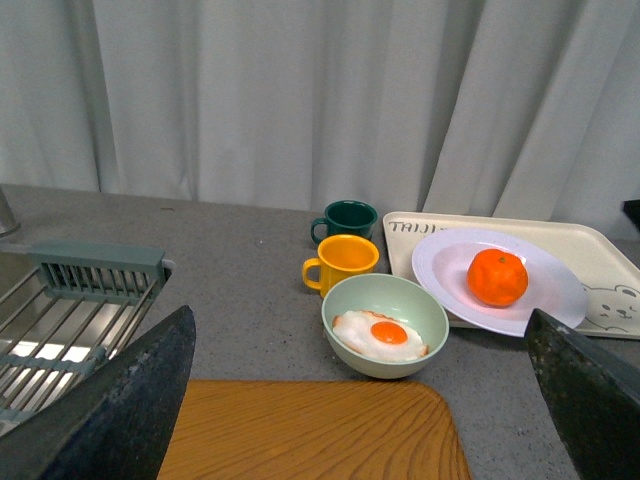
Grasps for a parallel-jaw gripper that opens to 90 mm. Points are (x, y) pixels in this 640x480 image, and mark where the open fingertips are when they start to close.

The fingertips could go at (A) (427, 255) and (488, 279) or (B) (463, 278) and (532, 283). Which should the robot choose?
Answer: B

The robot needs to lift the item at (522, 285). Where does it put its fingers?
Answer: [[465, 265], [529, 293]]

